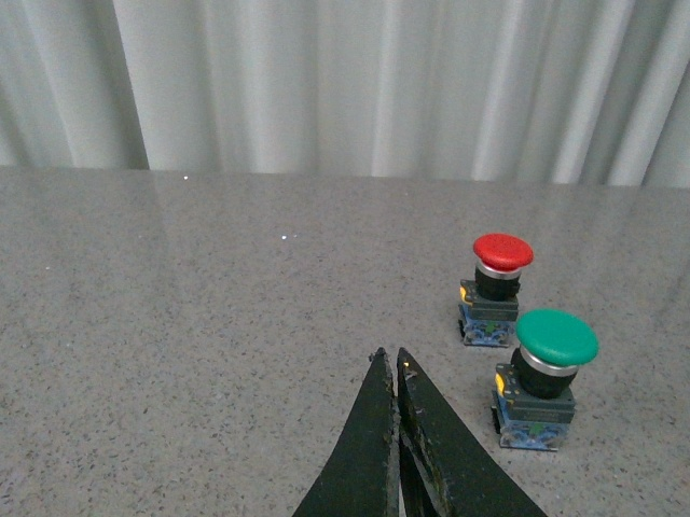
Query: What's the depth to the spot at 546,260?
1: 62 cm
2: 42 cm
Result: 2
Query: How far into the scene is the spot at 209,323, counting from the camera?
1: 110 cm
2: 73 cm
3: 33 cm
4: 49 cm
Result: 3
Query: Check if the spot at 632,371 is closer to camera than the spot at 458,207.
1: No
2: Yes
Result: 2
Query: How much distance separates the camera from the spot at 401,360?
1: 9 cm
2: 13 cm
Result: 1
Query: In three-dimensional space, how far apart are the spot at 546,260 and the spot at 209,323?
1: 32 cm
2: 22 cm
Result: 1
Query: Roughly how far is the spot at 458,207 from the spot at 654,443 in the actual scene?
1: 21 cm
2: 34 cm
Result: 2
